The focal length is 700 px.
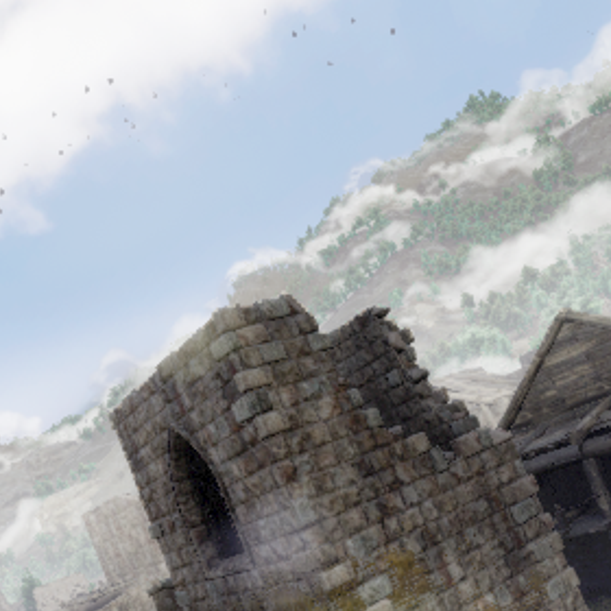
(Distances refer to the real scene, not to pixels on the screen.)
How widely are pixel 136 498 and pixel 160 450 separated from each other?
106ft

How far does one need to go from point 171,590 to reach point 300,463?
940cm

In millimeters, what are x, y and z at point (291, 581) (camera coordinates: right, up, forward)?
(-268, -5059, 11968)

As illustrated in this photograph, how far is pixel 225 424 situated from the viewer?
1278 cm

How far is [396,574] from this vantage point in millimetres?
12050

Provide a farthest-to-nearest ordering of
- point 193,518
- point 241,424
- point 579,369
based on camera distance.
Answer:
point 579,369
point 193,518
point 241,424

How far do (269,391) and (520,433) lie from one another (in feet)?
50.9

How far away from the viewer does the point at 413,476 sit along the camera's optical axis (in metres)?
13.3

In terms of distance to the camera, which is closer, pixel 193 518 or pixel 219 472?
pixel 219 472

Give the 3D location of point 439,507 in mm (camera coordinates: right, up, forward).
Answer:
(2545, -4017, 13354)

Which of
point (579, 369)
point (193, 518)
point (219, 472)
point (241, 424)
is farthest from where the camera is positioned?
point (579, 369)

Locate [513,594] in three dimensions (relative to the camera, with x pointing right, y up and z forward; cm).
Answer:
(406, -579, 1345)

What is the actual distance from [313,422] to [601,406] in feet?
43.6

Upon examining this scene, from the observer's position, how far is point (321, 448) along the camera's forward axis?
40.7 ft

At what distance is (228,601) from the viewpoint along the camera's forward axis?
1378 centimetres

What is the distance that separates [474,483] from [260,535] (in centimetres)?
459

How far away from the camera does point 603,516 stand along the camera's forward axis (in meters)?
20.5

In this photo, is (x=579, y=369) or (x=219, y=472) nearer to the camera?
(x=219, y=472)

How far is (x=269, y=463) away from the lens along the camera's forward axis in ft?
39.1

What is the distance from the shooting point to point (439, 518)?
13.2 m

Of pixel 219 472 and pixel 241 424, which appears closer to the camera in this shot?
pixel 241 424

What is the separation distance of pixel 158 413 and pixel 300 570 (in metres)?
4.94

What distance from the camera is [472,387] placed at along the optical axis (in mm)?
53180
